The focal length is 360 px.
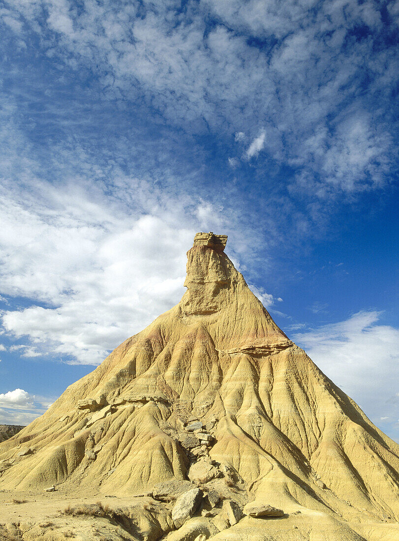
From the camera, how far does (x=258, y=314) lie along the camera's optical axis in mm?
62625

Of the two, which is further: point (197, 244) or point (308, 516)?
point (197, 244)

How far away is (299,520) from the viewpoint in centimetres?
2777

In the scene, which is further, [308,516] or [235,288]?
[235,288]

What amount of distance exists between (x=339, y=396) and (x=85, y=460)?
3550 centimetres

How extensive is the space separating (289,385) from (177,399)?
628 inches

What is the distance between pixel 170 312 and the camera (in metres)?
67.9

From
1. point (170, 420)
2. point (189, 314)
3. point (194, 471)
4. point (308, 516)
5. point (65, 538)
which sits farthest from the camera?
point (189, 314)

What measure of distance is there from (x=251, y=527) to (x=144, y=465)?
1500 centimetres

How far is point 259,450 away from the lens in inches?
1614

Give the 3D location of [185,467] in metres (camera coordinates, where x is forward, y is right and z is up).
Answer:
(40.06, -1.54, -22.15)

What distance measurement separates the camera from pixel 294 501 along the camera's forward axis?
109ft

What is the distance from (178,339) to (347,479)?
32.8m

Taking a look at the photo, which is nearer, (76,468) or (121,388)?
(76,468)

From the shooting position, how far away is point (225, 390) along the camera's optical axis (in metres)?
52.5

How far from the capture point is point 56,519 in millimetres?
24531

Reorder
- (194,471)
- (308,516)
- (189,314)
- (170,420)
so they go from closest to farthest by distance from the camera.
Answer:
(308,516) → (194,471) → (170,420) → (189,314)

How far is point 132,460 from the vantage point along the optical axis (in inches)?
1560

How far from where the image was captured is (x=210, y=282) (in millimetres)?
67500

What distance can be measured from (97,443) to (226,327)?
1099 inches

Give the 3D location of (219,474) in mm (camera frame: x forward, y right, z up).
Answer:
(37531, 2067, -21418)

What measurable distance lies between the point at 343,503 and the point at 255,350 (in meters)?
23.8

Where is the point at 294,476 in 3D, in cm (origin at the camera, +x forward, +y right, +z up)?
(3859, 1026, -2224)
